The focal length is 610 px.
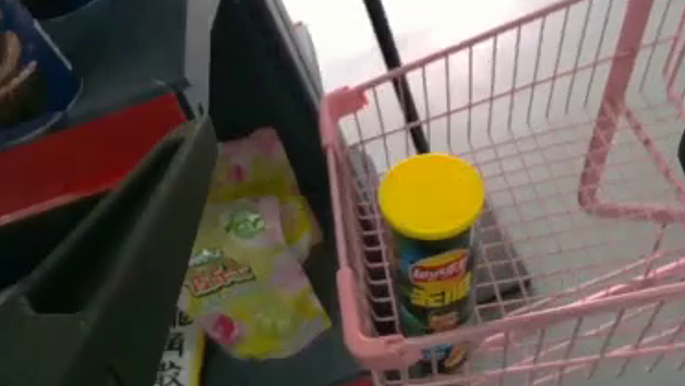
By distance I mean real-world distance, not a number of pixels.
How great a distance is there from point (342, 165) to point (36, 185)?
0.897 feet

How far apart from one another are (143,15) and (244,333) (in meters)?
0.380

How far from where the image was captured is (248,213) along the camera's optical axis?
597 millimetres

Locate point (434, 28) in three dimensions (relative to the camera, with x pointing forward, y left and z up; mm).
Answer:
(1872, -294, 520)

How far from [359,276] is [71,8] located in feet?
0.961

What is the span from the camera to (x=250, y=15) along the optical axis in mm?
591

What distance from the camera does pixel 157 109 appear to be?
34.7 centimetres

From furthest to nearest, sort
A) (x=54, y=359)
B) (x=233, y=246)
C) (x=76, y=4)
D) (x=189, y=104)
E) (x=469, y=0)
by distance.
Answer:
(x=469, y=0) > (x=233, y=246) > (x=76, y=4) > (x=189, y=104) > (x=54, y=359)

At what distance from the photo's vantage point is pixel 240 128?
0.670 meters

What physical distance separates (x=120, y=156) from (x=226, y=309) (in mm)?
334

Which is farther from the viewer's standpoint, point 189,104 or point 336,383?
point 336,383

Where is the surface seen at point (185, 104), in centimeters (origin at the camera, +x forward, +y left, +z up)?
(34.7, 8.7, 5.0)

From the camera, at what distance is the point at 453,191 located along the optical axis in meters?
0.378

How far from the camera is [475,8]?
1868 millimetres

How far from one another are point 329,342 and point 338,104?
0.881 ft

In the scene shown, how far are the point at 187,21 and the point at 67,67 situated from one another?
0.077 metres

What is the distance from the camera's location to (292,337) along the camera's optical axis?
686mm

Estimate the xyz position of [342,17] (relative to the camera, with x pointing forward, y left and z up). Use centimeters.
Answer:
(200.5, -0.3, 58.8)

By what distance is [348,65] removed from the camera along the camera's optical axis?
1.885 metres

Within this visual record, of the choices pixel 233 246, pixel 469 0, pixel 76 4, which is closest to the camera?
pixel 76 4

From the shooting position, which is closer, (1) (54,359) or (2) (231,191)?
(1) (54,359)

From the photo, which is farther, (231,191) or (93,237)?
(231,191)

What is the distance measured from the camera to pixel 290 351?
2.291 feet
